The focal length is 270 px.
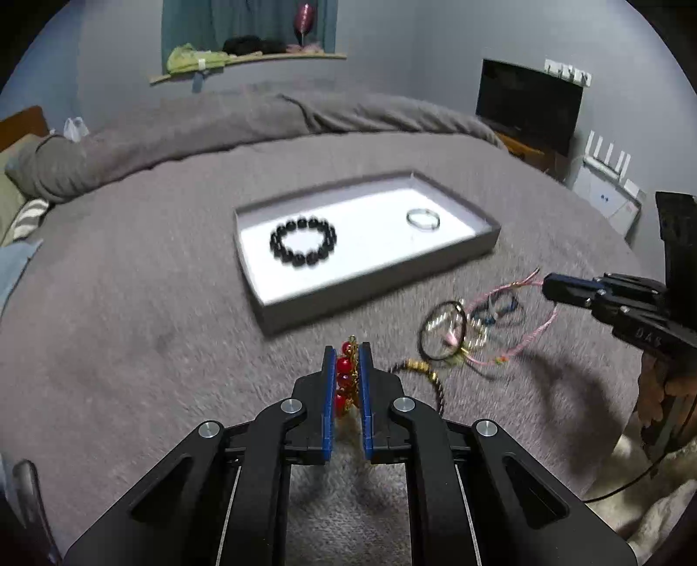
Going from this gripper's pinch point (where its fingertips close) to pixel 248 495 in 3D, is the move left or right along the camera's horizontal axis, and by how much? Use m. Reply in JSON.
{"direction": "left", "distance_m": 0.022}

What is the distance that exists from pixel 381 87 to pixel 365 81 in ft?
0.571

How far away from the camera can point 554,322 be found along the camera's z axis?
0.743 feet

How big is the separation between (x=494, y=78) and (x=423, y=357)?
72.43 inches

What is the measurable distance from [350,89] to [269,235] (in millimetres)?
1160

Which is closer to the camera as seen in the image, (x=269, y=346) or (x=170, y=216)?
(x=269, y=346)

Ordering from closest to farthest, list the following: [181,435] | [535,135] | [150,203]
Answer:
1. [181,435]
2. [150,203]
3. [535,135]

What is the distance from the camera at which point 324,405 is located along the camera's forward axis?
0.081m

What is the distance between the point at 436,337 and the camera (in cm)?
21.9

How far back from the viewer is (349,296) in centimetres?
23.1

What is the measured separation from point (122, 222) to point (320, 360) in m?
0.465

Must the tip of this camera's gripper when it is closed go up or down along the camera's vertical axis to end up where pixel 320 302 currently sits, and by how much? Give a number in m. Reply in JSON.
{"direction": "up", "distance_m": 0.022}

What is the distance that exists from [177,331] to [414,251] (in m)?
0.270

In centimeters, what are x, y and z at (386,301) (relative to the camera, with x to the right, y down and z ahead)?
(3.5, 1.3, 24.7)

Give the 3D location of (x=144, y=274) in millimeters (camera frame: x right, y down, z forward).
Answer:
(-259, -17, 268)

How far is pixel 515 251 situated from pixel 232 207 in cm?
41.9

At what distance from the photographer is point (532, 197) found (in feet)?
1.504

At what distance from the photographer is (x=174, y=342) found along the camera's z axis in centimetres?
20.8

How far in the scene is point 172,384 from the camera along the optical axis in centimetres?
17.7

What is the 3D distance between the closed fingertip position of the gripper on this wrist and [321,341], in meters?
0.089

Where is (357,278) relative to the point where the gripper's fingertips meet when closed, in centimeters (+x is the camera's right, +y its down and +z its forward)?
(0.8, -4.2, 9.1)

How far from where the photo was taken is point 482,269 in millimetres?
285

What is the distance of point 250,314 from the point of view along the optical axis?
0.239 m

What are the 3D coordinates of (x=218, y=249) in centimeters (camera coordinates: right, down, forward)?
(-16.2, -4.7, 30.5)

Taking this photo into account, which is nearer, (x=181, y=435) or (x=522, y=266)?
(x=181, y=435)

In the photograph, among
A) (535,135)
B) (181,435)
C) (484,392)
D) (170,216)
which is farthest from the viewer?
(535,135)

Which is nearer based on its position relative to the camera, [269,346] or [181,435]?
[181,435]
